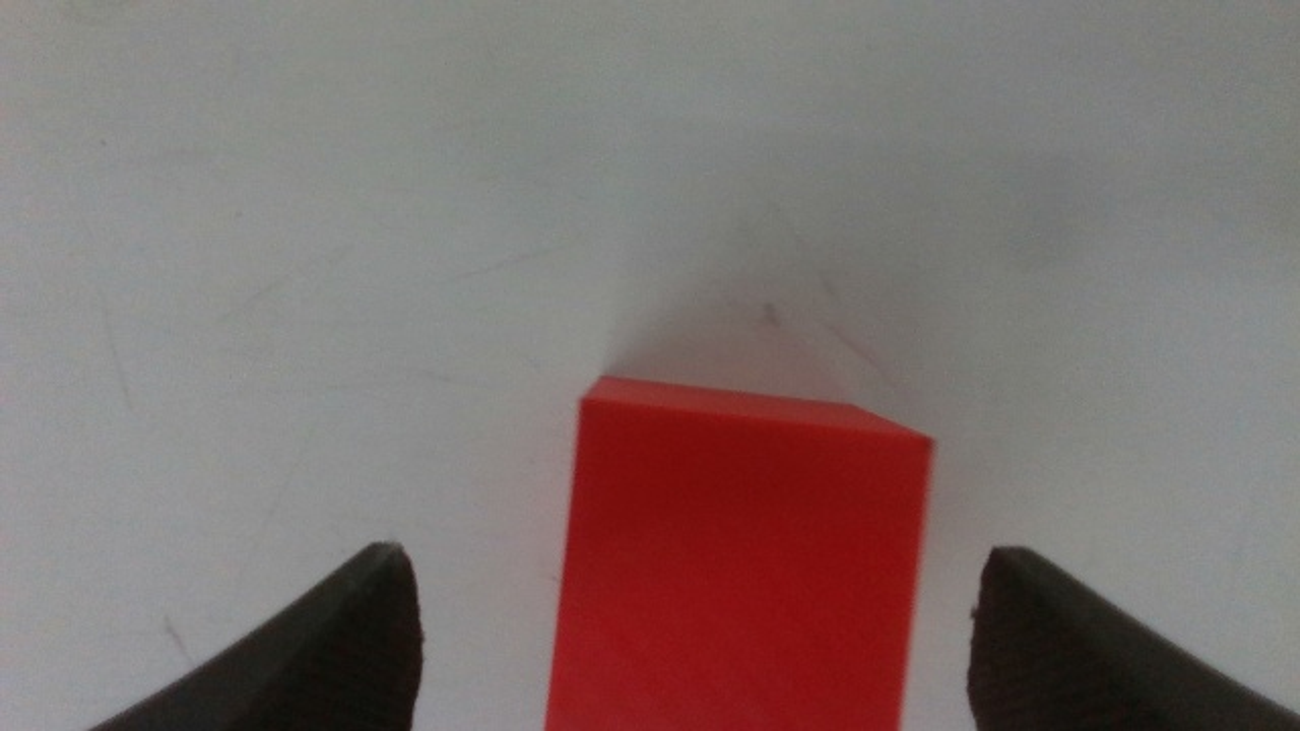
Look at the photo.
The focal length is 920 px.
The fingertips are two inches off the table.
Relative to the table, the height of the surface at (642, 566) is two inches.
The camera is seven inches above the table.
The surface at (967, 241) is zero inches above the table.
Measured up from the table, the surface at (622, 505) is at two inches.
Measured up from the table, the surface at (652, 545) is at two inches.
